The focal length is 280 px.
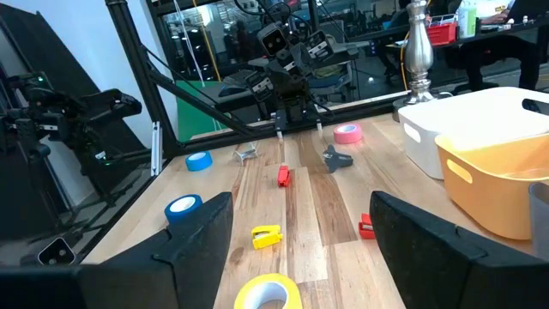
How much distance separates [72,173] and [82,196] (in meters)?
0.261

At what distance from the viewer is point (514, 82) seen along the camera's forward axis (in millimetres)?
2353

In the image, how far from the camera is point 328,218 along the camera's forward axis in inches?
15.32

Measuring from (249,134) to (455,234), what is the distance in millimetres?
719

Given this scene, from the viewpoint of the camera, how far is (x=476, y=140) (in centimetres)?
46.2

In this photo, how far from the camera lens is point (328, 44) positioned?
0.555 m

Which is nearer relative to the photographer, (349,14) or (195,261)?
(195,261)

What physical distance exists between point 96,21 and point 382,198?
10.686 ft

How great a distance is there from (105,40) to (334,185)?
9.896 feet

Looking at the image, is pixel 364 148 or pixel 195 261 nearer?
pixel 195 261

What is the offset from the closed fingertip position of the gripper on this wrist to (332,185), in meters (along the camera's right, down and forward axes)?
(0.078, 0.034, 0.357)

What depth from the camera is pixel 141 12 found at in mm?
3020

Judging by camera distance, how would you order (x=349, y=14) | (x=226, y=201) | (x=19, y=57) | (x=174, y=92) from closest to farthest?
1. (x=226, y=201)
2. (x=174, y=92)
3. (x=19, y=57)
4. (x=349, y=14)

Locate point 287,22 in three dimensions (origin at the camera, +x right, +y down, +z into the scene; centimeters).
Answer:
(1.9, -29.2, 61.4)

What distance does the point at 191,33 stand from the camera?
3313 millimetres

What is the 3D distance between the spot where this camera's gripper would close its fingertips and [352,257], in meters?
0.240

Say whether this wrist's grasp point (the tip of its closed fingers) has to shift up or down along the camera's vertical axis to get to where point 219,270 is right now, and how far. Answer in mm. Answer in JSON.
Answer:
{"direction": "down", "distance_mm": 19}

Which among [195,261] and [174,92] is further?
[174,92]

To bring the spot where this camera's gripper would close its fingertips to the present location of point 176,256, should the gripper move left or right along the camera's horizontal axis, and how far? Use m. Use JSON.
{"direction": "left", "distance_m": 0.033}

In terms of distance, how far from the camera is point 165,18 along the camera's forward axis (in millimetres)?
3254

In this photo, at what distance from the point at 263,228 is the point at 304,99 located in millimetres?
439

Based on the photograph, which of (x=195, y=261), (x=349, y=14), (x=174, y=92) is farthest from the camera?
(x=349, y=14)

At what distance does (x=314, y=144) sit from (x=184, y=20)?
10.710ft

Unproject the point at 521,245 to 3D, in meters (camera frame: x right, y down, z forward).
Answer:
(0.244, 0.092, 0.277)

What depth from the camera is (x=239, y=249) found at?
14.54 inches

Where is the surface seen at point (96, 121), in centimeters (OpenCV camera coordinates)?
(-52.3, -9.4, 78.7)

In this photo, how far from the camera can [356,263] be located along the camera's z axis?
0.305m
